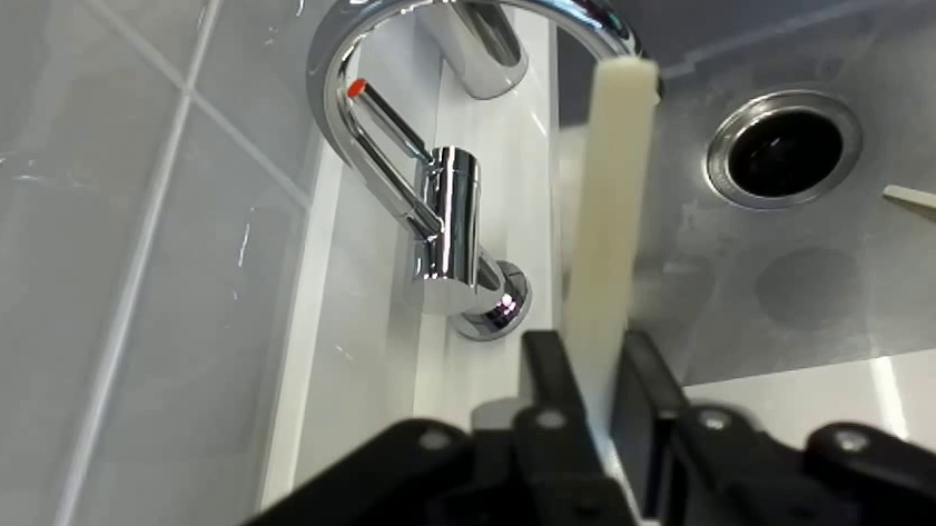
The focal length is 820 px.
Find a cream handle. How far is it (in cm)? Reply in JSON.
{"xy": [611, 211], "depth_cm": 15.2}
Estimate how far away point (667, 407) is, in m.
0.135
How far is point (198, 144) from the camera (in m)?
0.398
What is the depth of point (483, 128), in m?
0.590
